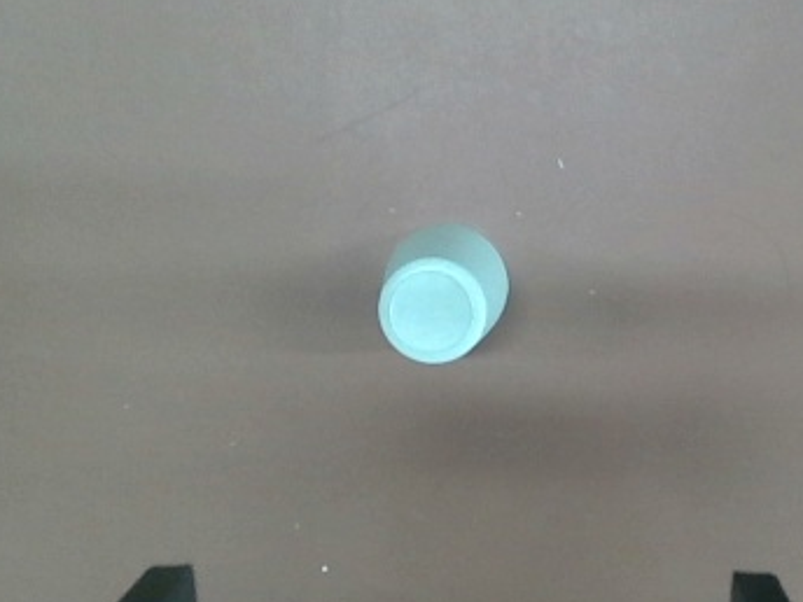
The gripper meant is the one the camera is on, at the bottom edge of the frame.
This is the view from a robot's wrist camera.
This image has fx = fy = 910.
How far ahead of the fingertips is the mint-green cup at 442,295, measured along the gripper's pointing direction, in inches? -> 12.1 inches
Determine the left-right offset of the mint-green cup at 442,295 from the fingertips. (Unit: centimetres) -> Left: 3.3 centimetres
